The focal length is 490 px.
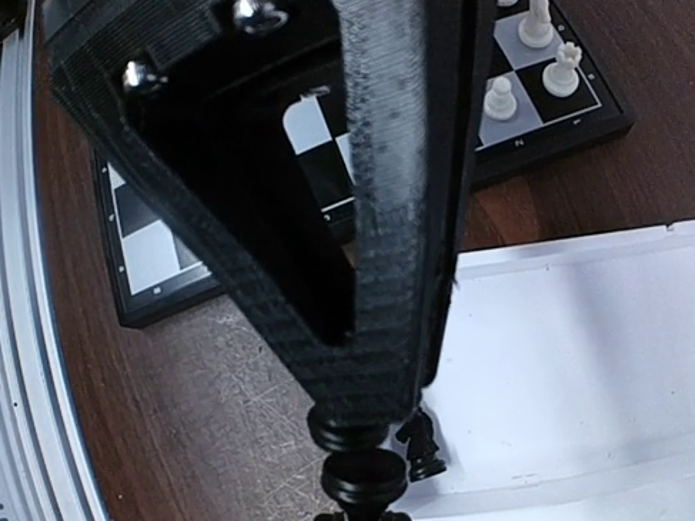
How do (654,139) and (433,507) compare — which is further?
(654,139)

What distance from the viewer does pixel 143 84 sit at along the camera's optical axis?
0.06 meters

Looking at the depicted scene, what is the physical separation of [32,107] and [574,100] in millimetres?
371

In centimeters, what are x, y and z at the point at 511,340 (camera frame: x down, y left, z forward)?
(3.6, -7.4, 20.7)

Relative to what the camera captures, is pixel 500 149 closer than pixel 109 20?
No

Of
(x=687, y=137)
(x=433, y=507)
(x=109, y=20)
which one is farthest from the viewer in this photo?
(x=687, y=137)

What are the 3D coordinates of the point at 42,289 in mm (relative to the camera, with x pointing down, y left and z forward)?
(17, 201, 275)

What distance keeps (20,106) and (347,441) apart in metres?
0.38

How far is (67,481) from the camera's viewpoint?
247mm

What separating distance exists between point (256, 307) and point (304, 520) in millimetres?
186

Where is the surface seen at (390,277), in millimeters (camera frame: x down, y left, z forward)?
(2, -6, 63)

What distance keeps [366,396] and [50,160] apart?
1.046 ft

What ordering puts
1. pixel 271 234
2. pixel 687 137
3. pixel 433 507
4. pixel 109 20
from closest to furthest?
pixel 109 20 < pixel 271 234 < pixel 433 507 < pixel 687 137

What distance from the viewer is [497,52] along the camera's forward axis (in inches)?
8.61

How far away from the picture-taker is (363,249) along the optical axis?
0.06m

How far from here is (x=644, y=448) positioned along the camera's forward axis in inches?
7.22

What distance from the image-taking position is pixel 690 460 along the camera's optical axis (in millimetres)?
176

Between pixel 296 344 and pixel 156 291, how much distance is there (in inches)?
7.29

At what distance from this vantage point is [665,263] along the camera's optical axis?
19.7 centimetres

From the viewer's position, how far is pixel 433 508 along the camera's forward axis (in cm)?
18.3

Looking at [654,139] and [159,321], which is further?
[159,321]

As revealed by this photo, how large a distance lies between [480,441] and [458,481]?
0.02m

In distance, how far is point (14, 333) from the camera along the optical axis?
27.4 centimetres
